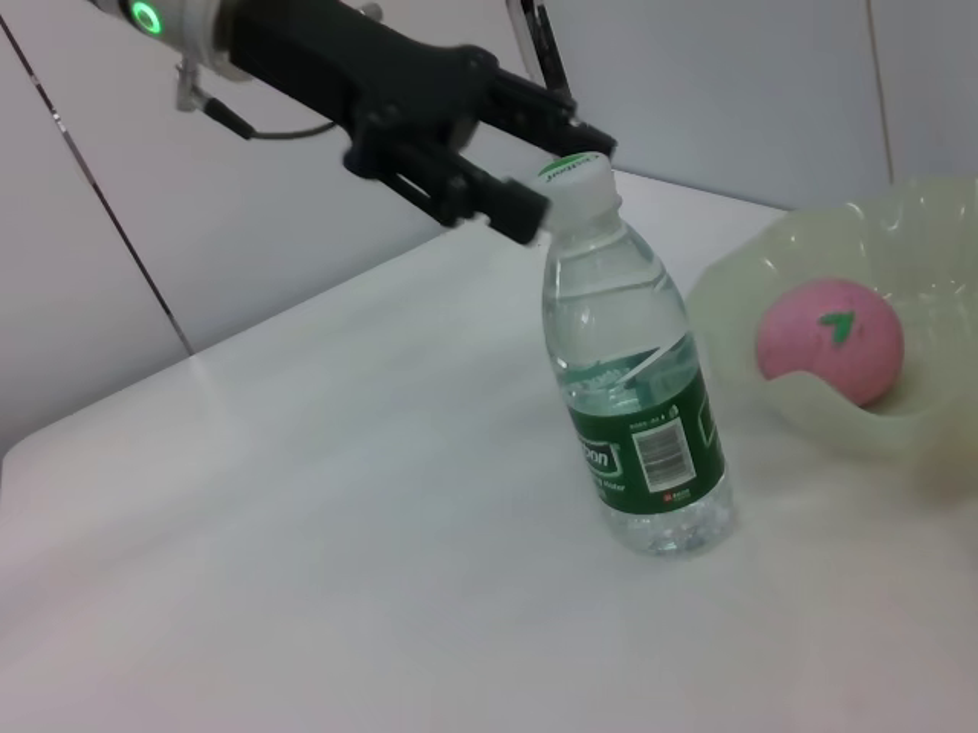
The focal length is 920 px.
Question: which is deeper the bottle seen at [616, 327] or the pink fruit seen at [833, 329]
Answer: The pink fruit

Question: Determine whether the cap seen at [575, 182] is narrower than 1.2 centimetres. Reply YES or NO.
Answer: NO

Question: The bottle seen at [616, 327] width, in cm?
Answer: 5.8 centimetres

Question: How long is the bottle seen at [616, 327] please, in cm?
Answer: 18.2 centimetres

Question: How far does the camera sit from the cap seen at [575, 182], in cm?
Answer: 34.7 centimetres

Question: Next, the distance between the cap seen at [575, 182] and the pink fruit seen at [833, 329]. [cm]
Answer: 16.9 centimetres

